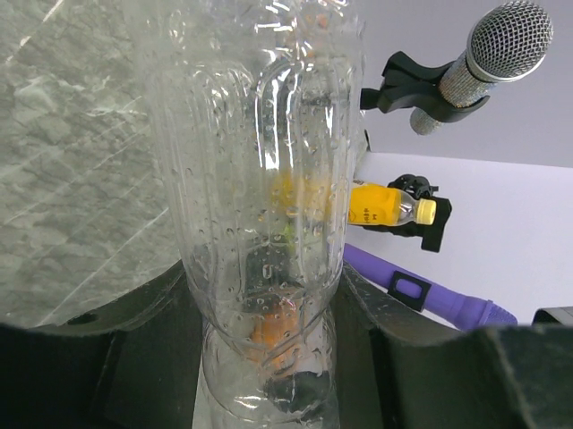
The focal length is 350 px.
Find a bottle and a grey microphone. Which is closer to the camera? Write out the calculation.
Bottle: pixel (377, 205), depth ≈ 43.9 cm
Grey microphone: pixel (510, 39), depth ≈ 23.3 cm
Compare the depths: 23.3 < 43.9
Answer: grey microphone
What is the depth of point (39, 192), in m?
0.250
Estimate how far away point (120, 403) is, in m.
0.070
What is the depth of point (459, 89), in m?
0.300
